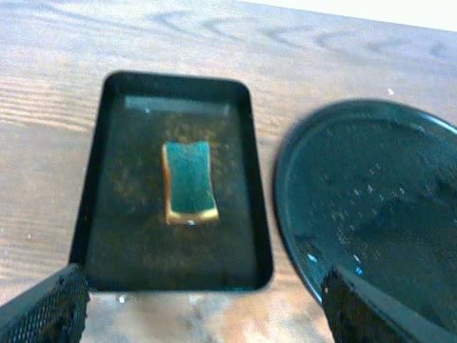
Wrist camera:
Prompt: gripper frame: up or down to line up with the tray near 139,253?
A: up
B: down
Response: B: down

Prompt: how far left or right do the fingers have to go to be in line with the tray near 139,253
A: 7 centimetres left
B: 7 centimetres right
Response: A: 7 centimetres left

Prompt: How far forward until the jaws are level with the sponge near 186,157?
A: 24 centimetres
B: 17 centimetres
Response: A: 24 centimetres

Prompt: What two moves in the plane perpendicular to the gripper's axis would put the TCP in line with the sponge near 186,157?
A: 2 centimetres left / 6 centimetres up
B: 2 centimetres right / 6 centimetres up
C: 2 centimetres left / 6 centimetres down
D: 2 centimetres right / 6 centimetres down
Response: C: 2 centimetres left / 6 centimetres down

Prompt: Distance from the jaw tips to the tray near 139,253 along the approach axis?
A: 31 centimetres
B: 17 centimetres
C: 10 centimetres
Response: B: 17 centimetres

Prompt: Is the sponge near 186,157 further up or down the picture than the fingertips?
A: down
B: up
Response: B: up

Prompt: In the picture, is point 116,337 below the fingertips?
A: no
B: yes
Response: B: yes

